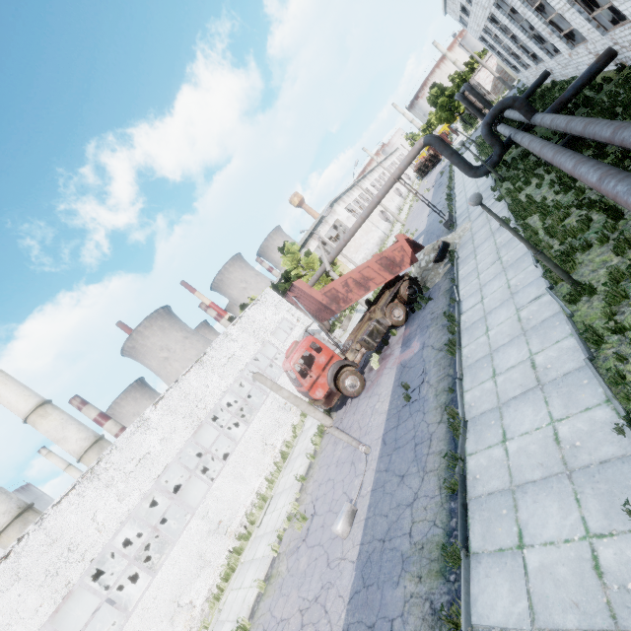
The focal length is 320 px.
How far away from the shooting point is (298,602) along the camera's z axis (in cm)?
877

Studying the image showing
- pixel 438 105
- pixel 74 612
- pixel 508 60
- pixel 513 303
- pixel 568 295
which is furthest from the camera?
pixel 438 105

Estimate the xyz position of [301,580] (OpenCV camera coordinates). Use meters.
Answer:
(-0.42, 7.85, 9.35)

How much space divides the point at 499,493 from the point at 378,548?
135 inches

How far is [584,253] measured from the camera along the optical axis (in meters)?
8.30

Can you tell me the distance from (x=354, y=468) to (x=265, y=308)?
17.7 metres

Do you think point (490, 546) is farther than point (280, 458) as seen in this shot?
No

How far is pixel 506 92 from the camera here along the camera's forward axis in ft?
145

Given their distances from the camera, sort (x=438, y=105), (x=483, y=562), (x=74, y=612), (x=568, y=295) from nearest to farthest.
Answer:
(x=483, y=562), (x=568, y=295), (x=74, y=612), (x=438, y=105)

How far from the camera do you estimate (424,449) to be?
855 cm

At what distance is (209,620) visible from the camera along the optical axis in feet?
42.0

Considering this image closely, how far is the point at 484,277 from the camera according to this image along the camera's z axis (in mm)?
12273

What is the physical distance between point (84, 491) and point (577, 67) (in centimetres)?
3411

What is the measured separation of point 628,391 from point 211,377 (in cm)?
1941

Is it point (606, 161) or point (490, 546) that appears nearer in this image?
point (490, 546)

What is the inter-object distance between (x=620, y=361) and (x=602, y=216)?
535 cm

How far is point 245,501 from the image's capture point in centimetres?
1695

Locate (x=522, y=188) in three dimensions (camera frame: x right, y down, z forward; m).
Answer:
(9.65, -5.92, 14.74)

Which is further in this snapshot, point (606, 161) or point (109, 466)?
point (109, 466)

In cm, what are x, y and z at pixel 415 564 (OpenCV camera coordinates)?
(203, 505, 641)

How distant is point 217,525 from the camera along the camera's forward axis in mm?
15641

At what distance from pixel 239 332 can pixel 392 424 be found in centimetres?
1550

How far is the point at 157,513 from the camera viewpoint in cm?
2928
